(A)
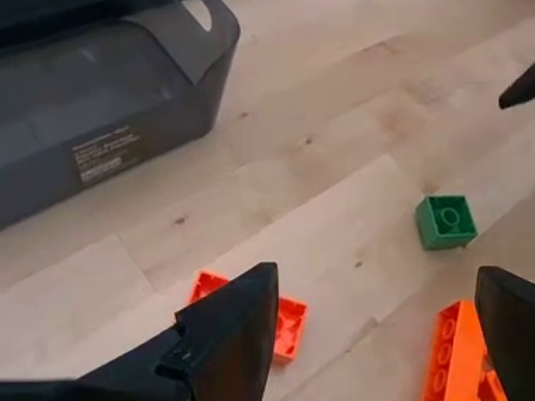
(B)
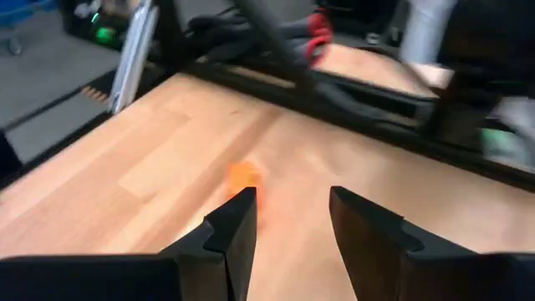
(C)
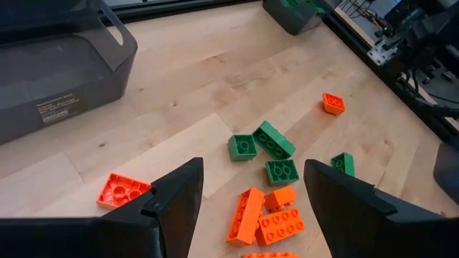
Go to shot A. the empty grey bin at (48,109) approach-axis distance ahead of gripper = 21 cm
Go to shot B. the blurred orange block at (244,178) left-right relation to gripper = Left
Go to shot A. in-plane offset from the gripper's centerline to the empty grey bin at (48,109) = Left: 20 cm; up: 2 cm
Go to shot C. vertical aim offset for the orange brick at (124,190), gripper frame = Down: 9 cm
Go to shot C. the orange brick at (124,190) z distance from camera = 25 cm
